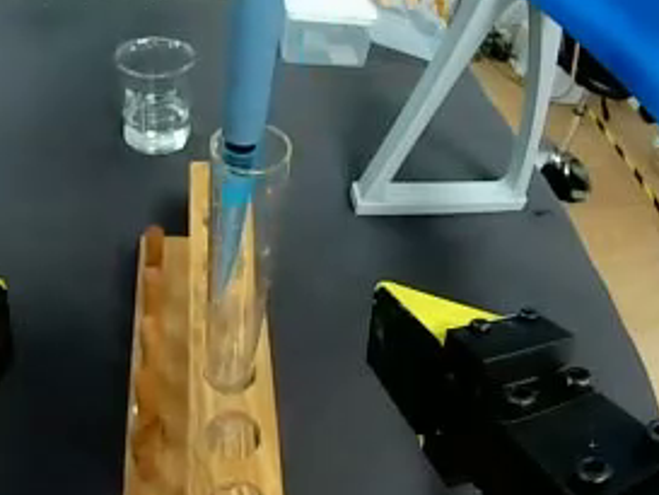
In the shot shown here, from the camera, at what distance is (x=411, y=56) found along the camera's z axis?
610 millimetres

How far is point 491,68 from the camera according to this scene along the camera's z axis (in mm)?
2343

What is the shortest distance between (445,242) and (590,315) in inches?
5.63

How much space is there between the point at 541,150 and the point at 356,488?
6.059 ft

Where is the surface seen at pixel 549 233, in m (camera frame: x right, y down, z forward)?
(0.201, -0.001, 0.437)

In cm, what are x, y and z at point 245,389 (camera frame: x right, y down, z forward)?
(-3.2, 6.1, 20.8)

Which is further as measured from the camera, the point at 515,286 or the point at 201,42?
the point at 201,42

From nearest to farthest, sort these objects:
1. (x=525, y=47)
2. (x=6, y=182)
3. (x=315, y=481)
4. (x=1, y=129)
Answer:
(x=315, y=481)
(x=6, y=182)
(x=1, y=129)
(x=525, y=47)

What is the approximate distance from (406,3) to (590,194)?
150.8 centimetres

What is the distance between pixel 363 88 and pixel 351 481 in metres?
0.41

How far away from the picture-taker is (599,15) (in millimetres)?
210

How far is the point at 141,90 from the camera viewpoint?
1.167 feet

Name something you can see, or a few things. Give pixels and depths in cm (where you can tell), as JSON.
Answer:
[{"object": "clear test tube", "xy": [245, 274]}, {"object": "small white box", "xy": [329, 18], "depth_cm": 51.6}, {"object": "beaker", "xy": [155, 92]}]

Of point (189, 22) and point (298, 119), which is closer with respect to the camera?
point (298, 119)

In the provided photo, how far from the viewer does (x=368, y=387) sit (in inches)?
12.35

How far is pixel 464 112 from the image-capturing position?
546 millimetres

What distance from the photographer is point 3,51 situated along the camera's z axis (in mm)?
461

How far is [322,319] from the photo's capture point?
34.1 centimetres
